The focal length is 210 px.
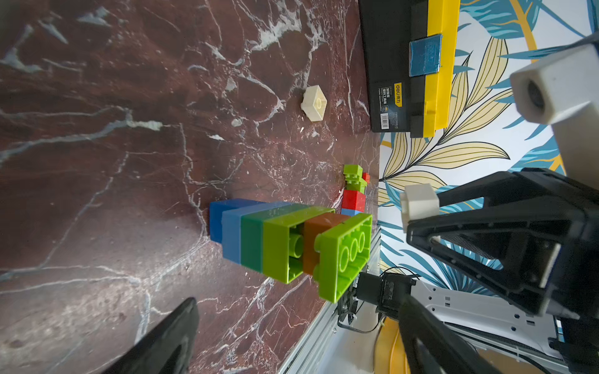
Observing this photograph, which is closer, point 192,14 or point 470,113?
point 192,14

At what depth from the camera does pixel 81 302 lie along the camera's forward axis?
120 millimetres

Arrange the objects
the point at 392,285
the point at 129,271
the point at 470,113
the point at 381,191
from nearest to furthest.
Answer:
1. the point at 129,271
2. the point at 392,285
3. the point at 470,113
4. the point at 381,191

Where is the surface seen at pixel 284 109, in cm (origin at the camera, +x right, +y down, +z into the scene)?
(-1.9, -9.1, 26.5)

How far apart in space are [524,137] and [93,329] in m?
0.861

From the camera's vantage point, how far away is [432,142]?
26.29 inches

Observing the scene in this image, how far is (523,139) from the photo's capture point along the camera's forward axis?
21.82 inches

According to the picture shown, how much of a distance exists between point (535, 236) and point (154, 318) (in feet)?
0.830

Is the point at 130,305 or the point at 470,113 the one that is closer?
the point at 130,305

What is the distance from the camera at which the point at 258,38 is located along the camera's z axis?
8.66 inches

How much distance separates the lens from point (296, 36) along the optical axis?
0.276 m

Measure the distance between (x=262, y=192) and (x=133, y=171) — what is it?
12.5 centimetres

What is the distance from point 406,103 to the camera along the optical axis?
0.510 m

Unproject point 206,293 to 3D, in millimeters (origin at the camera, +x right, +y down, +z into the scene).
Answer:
(-83, 90, 189)

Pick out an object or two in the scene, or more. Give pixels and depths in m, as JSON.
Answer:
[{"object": "cream lego brick", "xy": [420, 206], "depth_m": 0.147}]

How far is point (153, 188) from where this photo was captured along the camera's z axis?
0.485 feet

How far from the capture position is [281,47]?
0.827 feet

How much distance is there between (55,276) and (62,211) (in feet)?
0.108
